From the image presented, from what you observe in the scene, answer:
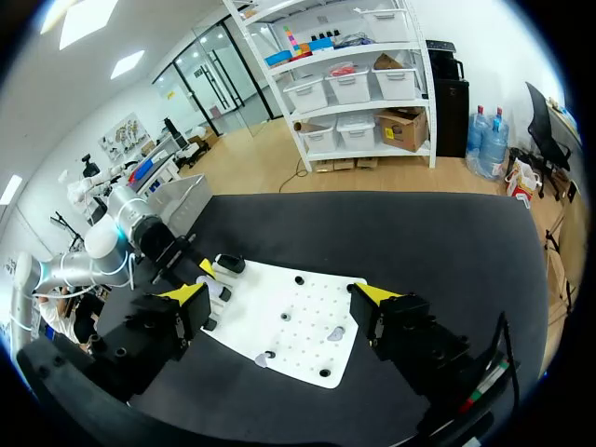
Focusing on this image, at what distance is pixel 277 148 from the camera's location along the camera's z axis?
8.022 ft

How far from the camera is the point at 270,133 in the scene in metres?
2.937

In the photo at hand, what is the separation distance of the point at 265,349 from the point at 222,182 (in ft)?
7.820

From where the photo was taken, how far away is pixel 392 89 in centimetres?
95.8

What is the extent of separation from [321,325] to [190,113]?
4.847 metres

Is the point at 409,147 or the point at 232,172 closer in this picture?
the point at 409,147

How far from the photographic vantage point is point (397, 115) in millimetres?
1151

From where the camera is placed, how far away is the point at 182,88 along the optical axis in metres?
3.197

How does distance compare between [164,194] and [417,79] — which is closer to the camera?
[164,194]

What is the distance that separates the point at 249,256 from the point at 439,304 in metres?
0.334

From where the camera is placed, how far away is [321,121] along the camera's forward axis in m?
1.573

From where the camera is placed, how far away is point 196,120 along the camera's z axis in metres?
3.833

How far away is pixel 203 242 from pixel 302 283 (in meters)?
0.293

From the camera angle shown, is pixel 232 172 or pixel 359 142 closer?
pixel 359 142

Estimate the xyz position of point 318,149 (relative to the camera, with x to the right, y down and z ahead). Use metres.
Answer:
(0.284, -0.596, 1.647)

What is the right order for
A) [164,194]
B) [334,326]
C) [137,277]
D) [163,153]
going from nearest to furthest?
[334,326], [137,277], [164,194], [163,153]

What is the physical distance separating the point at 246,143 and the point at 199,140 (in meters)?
1.280

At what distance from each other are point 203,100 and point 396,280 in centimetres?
454.4

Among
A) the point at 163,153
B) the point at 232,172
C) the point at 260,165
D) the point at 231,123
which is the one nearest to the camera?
the point at 260,165

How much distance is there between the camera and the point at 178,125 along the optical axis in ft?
12.756

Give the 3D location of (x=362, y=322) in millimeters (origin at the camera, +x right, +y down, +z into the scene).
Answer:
(37, 51, 81)

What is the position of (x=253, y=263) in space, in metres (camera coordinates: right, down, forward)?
(-0.059, 0.083, 0.347)

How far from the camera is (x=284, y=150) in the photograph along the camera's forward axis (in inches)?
91.87
